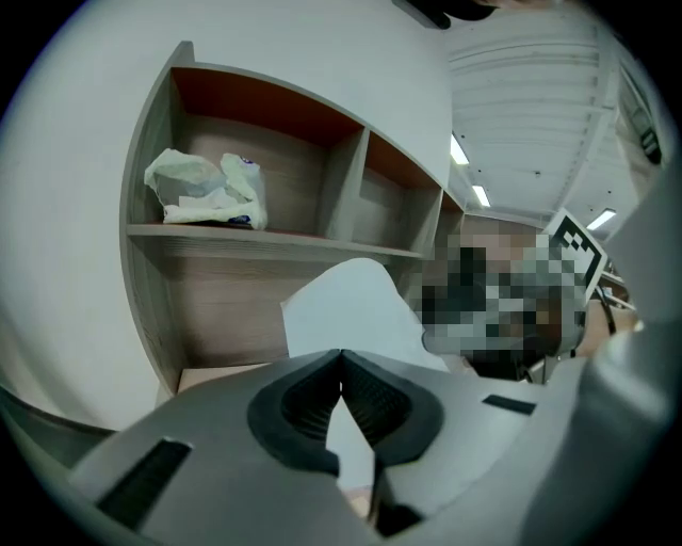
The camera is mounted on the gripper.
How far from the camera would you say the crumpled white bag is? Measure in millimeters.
Roughly 148mm.

